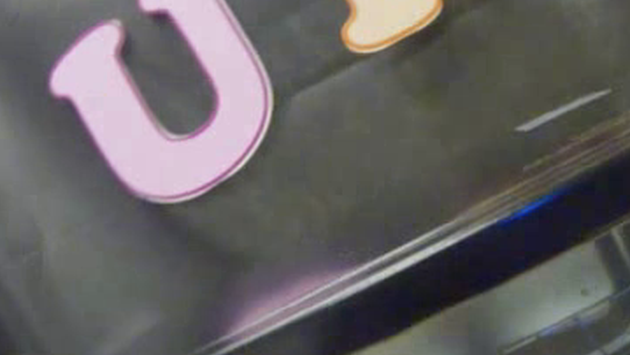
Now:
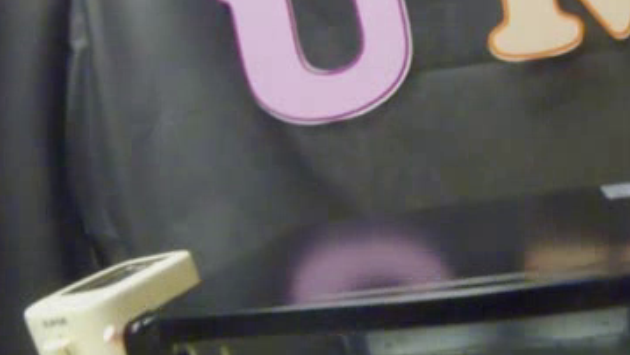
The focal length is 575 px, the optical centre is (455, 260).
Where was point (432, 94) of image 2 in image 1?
[307, 118]
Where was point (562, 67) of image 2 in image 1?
[432, 41]
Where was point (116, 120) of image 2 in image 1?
[6, 251]
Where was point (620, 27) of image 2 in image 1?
out of view
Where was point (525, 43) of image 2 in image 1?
[383, 27]
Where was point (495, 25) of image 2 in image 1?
[345, 20]
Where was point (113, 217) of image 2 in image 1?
out of view
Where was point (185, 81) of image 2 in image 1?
[55, 188]
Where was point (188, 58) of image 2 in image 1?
[51, 171]
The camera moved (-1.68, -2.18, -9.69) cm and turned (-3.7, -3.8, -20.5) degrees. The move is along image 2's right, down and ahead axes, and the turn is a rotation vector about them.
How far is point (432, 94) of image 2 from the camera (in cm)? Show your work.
Match in image 1: (307, 118)
Lens distortion: too large to triangulate
Depth ≈ 68.7 cm
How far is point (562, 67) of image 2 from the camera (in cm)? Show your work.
Match in image 1: (432, 41)
Lens distortion: too large to triangulate
Depth ≈ 64.8 cm
